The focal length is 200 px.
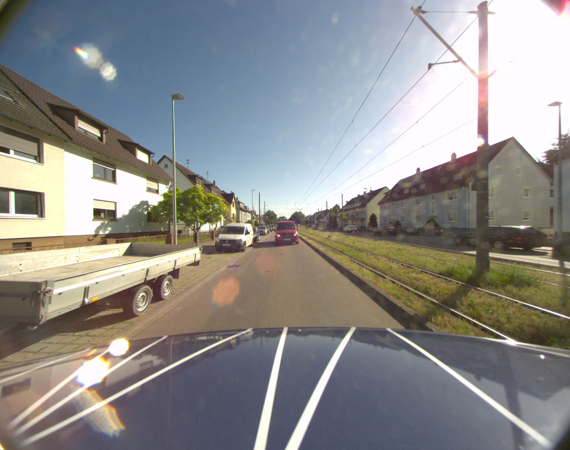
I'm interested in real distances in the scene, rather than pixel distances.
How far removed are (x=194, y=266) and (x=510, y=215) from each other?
116ft

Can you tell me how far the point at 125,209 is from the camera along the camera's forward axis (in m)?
15.4

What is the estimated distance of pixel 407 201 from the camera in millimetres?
36418

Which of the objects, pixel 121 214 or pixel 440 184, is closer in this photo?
pixel 121 214

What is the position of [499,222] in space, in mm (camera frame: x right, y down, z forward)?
(26067, -597, 24441)

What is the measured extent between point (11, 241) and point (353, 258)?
50.5ft

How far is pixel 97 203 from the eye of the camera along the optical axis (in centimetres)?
1322

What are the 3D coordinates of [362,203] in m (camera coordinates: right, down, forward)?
(22.31, -6.95, 58.50)

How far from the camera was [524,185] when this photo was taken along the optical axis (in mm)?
24408

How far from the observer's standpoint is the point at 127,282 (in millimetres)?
3128

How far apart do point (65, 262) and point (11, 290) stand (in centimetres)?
119

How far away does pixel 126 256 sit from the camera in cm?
579

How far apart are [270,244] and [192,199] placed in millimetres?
7764

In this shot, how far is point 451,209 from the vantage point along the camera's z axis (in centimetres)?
2697

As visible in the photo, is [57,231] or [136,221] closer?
[57,231]

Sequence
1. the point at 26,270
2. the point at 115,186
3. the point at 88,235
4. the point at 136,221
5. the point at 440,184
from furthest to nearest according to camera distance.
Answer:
the point at 440,184 → the point at 136,221 → the point at 115,186 → the point at 88,235 → the point at 26,270

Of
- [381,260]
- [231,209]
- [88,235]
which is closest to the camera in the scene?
[381,260]

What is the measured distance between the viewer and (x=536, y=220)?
80.5 feet

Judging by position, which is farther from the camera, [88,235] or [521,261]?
[88,235]

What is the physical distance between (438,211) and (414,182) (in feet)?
38.6

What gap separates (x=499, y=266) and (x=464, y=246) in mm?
9489

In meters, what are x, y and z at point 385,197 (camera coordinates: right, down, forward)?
(22.72, -6.73, 45.82)

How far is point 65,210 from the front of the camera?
1123cm
